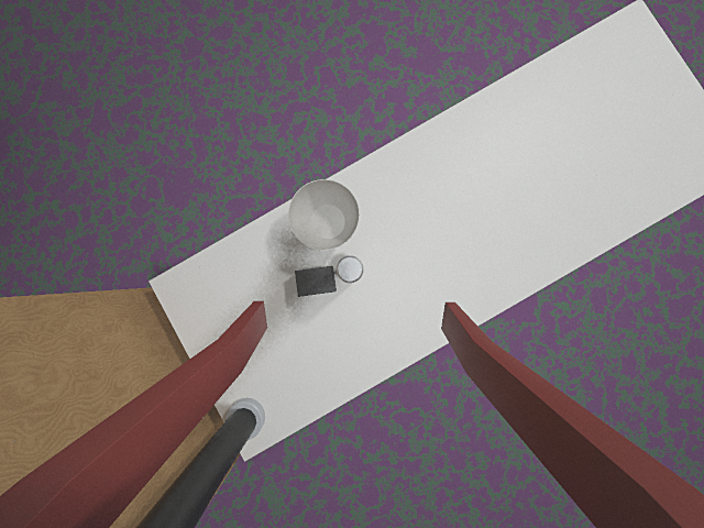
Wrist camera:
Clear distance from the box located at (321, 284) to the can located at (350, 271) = 16 mm
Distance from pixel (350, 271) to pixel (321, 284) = 119 mm
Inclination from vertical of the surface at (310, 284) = 90 degrees
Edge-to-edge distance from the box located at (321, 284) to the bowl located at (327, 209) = 41 mm
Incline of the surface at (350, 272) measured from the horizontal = 0 degrees
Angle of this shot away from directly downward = 3 degrees
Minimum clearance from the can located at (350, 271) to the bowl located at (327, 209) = 29 mm
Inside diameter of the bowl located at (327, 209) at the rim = 152 mm
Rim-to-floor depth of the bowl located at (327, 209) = 71 mm
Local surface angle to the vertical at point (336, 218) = 90 degrees
